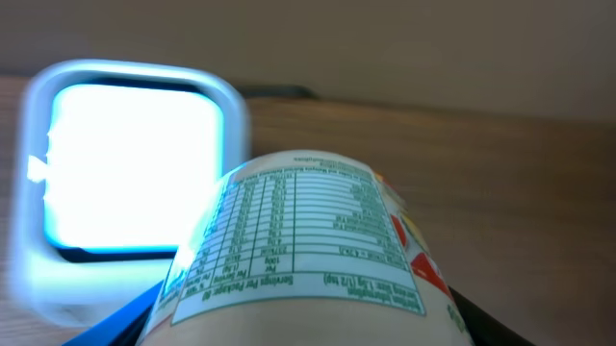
From where the picture was taken, point (532, 113) is about 35 cm away.
Point (548, 283) has a depth from the camera of 27 cm.
From the viewpoint of this photo, point (44, 65) is 23 cm away.
From point (548, 283) to point (44, 65) it is 44 cm.
Point (194, 57) has a depth from the camera of 24 cm.
